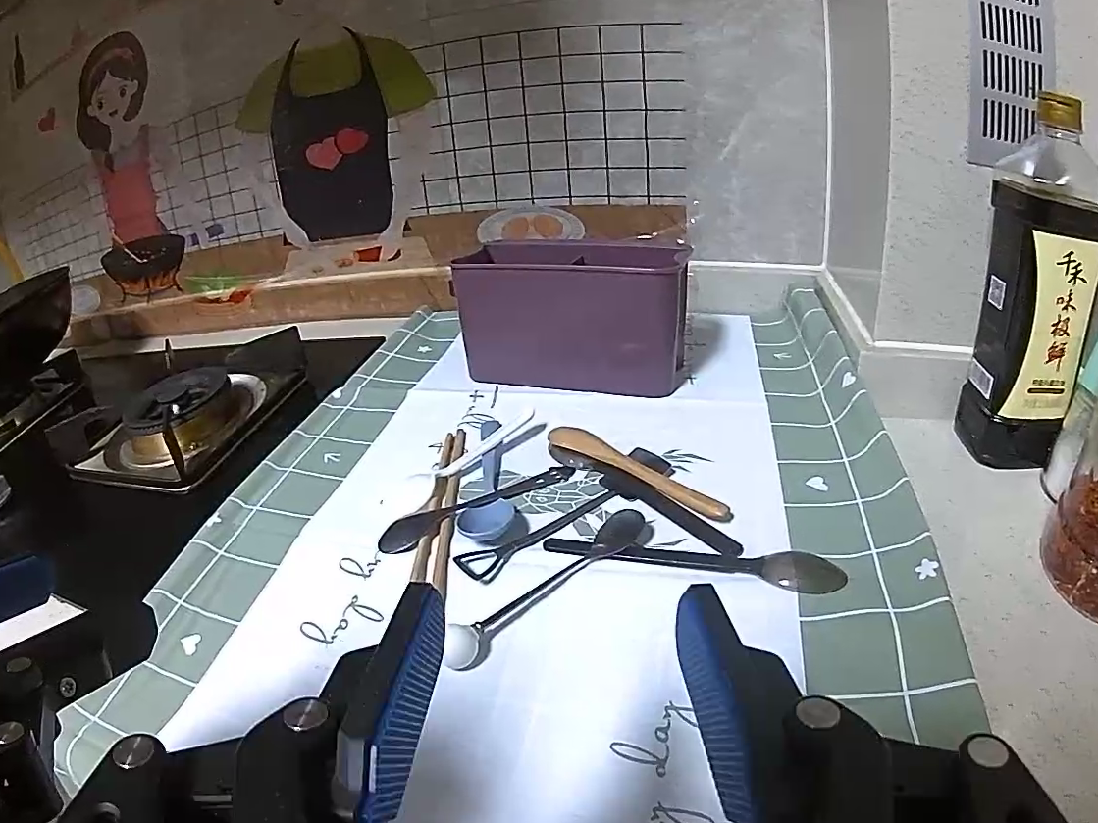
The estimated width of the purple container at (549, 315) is 19 cm.
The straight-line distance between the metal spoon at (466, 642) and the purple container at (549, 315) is 28 cm.
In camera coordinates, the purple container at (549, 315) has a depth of 47 cm.
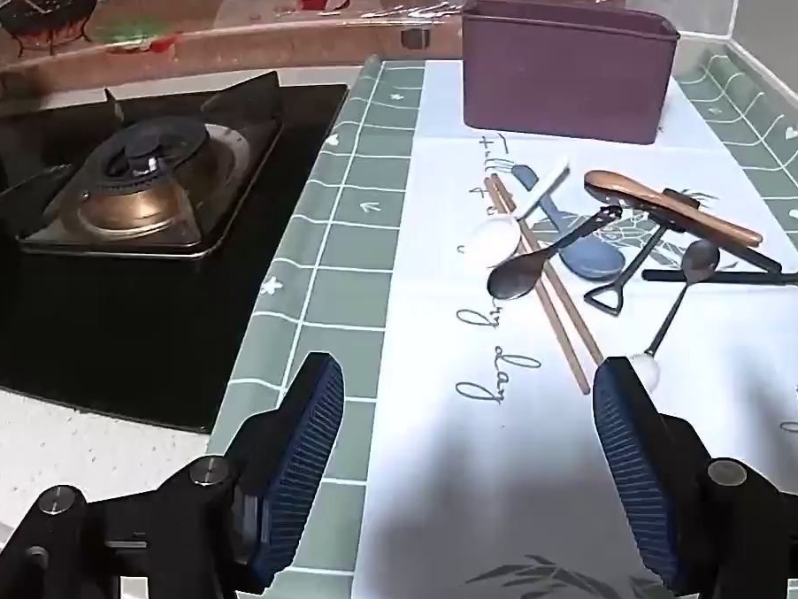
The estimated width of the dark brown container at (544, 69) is 18 cm.
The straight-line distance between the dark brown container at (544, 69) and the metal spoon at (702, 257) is 21 cm.
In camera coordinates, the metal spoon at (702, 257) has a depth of 34 cm.
